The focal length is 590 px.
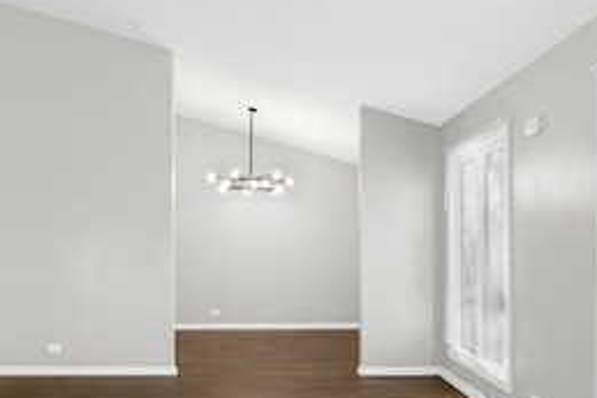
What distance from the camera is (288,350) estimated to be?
7.67 metres

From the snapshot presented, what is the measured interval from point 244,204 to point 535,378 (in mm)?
6590

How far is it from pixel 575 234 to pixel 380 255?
2768mm

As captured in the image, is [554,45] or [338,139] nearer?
[554,45]

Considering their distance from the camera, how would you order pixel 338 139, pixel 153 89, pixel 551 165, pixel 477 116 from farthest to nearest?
pixel 338 139 > pixel 153 89 > pixel 477 116 > pixel 551 165

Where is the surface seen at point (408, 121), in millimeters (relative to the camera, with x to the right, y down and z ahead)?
(1140, -799, 6466)

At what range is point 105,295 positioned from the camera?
20.1 feet

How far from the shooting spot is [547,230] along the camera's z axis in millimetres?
3997

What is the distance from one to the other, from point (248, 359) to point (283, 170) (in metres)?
4.09

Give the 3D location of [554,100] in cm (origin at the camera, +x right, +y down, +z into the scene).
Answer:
(162, -61, 397)

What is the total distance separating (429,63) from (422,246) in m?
2.23

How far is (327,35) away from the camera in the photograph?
470 centimetres

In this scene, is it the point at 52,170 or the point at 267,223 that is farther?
the point at 267,223

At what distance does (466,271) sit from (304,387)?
6.31 ft

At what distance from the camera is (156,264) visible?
6.21 m

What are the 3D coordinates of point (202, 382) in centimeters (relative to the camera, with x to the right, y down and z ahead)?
(-99, 187, 573)

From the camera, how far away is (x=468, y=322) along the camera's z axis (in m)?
5.69

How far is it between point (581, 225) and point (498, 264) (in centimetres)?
147

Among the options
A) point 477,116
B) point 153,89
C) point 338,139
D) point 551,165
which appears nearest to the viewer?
point 551,165

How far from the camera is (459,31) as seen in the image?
4.05 m

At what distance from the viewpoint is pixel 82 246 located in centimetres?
613

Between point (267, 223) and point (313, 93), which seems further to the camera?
point (267, 223)

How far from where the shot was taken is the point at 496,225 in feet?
16.5
